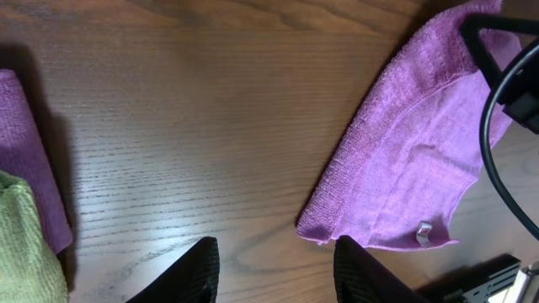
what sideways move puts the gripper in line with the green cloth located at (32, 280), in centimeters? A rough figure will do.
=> It's 14 centimeters left.
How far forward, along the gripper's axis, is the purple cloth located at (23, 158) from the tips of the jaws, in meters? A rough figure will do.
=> 0.07 meters or so.
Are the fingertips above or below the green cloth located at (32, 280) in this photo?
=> In the photo, the fingertips are above the green cloth located at (32, 280).
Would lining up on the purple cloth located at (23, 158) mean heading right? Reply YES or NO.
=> NO
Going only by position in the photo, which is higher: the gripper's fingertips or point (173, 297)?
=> The gripper's fingertips are higher in the photo.
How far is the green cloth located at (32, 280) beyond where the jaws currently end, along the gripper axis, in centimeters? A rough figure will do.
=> The green cloth located at (32, 280) is 4 centimeters ahead.
